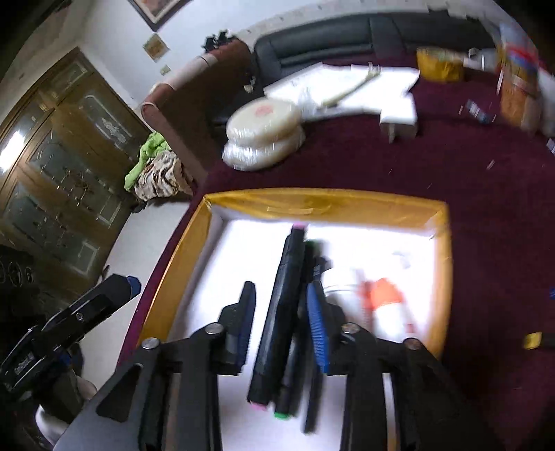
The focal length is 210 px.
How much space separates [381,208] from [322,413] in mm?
161

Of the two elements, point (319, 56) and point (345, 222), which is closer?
point (345, 222)

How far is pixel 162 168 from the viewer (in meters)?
1.456

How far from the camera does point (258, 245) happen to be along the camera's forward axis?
0.212m

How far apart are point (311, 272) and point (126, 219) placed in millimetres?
3070

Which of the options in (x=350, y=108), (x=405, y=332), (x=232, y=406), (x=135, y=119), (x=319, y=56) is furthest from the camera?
(x=135, y=119)

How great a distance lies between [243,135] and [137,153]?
2989mm

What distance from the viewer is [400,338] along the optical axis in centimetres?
10.4

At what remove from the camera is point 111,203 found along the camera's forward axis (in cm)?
216.3

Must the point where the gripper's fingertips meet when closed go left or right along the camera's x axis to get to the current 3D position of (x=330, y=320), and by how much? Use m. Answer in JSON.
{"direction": "right", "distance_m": 0.020}

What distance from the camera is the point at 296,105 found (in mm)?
265

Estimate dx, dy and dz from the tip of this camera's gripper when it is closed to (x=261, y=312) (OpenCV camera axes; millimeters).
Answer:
(-16, 31, 46)

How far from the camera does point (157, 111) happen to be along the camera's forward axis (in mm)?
845

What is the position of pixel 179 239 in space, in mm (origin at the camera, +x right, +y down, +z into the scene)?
(-140, 7, 278)

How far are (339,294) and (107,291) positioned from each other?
14.4 centimetres

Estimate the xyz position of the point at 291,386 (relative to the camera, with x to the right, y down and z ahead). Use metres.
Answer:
(0.009, 0.105, 0.121)

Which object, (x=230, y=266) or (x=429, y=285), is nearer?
(x=429, y=285)

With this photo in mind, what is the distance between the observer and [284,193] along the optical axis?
0.594 ft

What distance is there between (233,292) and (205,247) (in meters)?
0.066

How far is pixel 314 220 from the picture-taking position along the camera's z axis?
0.193 meters

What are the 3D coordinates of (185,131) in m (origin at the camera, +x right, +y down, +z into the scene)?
(-0.535, -0.588, 1.035)

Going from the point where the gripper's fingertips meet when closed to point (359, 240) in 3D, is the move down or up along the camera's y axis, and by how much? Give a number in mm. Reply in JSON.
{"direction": "up", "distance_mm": 31}

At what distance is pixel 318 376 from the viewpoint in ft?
0.409

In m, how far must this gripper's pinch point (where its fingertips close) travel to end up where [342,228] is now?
0.086

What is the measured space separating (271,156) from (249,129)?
0.164ft

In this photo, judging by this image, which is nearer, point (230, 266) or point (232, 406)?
point (232, 406)

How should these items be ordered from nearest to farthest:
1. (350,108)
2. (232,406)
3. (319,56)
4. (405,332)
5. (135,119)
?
(405,332) < (232,406) < (350,108) < (319,56) < (135,119)
